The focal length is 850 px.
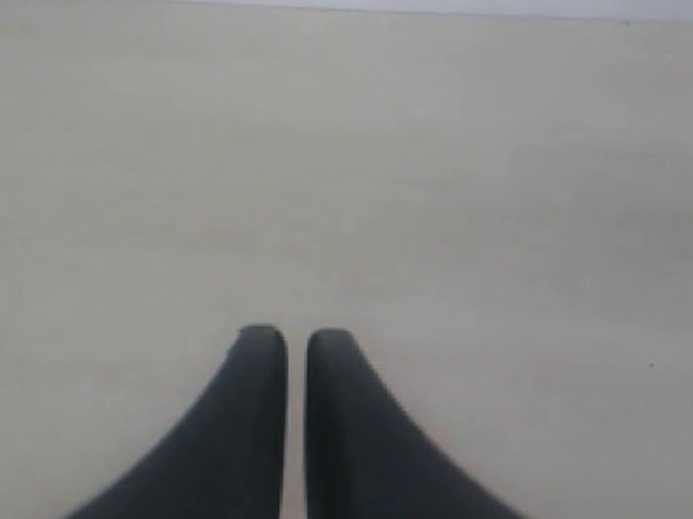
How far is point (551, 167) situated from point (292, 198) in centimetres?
15.0

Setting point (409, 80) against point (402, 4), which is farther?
point (402, 4)

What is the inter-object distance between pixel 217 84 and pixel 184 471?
0.503m

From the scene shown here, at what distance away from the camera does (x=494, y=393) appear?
1.162 ft

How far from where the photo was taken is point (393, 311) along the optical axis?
0.390 metres

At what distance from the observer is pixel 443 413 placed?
0.344m

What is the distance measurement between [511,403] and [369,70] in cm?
30.2

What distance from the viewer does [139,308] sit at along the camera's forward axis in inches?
15.19

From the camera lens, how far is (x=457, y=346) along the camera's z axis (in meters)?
0.374

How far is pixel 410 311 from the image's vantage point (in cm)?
39.0

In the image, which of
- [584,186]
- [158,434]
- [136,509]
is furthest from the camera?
[584,186]

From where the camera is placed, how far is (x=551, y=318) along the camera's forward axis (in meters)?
0.391

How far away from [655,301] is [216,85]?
306 millimetres

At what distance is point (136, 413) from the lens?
1.111 feet

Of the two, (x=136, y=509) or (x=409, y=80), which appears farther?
(x=409, y=80)

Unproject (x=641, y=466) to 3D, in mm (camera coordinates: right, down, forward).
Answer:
(108, 75, 330)

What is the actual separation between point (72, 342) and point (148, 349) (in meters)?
0.033

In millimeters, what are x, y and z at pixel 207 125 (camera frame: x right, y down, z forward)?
(-85, -82, 514)

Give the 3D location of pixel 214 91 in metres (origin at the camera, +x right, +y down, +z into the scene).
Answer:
(-0.087, -0.110, 0.551)

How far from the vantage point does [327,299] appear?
394mm

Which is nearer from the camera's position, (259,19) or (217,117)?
(217,117)

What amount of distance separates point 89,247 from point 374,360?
156 mm

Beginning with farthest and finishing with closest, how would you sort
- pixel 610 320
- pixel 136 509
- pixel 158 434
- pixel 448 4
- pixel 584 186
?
pixel 448 4
pixel 584 186
pixel 610 320
pixel 158 434
pixel 136 509
